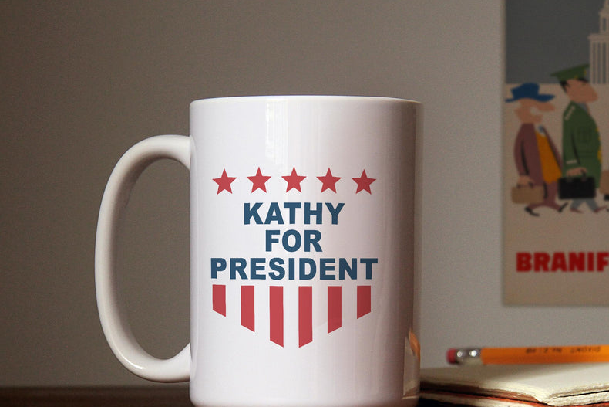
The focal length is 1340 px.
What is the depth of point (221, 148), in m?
0.47
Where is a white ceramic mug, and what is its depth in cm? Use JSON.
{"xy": [287, 260], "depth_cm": 46.7}
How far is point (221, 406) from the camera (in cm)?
47.3
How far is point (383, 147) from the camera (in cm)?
47.3
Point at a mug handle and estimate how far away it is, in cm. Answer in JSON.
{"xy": [109, 260], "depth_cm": 49.1}
